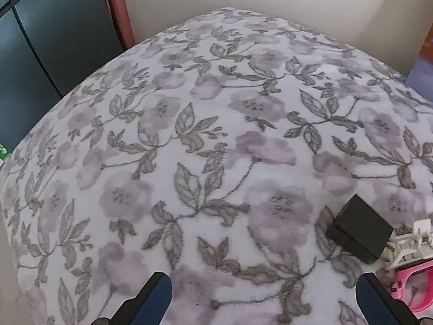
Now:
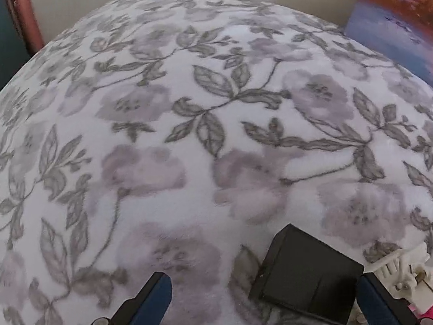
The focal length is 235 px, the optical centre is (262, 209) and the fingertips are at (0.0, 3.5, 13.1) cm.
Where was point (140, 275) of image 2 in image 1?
[260, 210]
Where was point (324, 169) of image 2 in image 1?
[378, 174]
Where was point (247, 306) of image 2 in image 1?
[323, 240]
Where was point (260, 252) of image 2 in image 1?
[335, 212]
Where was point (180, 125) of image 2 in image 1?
[293, 129]
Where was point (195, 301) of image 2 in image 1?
[292, 231]
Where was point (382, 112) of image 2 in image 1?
[422, 147]
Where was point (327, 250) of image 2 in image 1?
[375, 212]
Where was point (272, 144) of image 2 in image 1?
[349, 153]
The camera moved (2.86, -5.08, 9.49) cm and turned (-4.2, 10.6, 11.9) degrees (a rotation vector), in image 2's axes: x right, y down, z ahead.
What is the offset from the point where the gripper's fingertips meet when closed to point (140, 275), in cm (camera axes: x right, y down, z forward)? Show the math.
Same point in image 1: (260, 210)
Lens distortion: too large to triangulate
Estimated depth ≈ 12.4 cm
Right of the camera ≈ -7.3 cm
Down from the camera ≈ 4.0 cm
Offset = (right, down, depth) - fingertips = (-7.3, 4.0, 12.4) - (0.0, 3.5, 13.1) = (-7.3, 0.5, -0.7) cm
Would closing now pinch that exact spot? no
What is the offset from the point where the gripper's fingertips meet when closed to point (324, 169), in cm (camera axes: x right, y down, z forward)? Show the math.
Same point in image 1: (378, 174)
Lens distortion: too large to triangulate
Estimated depth ≈ 16.3 cm
Right of the camera ≈ 4.5 cm
Down from the camera ≈ -2.9 cm
Offset = (right, down, depth) - fingertips = (4.5, -2.9, 16.3) - (0.0, 3.5, 13.1) = (4.5, -6.4, 3.2) cm
Would closing now pinch that exact spot? no
